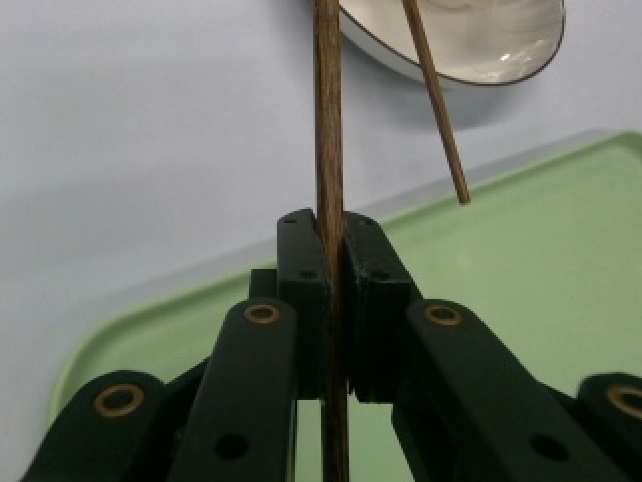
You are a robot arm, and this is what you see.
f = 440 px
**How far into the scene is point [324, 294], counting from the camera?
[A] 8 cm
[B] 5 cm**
A

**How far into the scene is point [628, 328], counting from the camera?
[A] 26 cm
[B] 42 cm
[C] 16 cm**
A

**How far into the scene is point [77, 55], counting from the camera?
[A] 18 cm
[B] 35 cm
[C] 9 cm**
A

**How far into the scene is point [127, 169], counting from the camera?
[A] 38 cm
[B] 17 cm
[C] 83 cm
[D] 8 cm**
B

